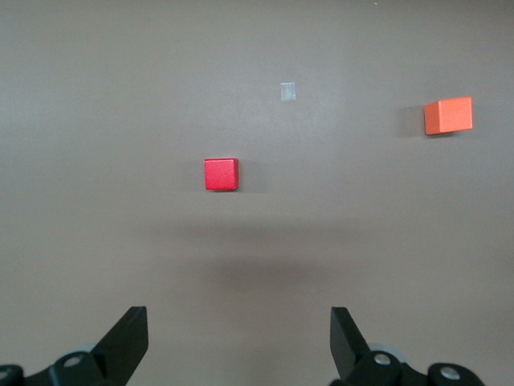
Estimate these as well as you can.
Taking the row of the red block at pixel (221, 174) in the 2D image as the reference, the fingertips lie below it.
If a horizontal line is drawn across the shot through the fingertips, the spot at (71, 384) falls below it.
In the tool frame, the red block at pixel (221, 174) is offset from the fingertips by 5.3cm left, 6.8cm up and 35.1cm forward.
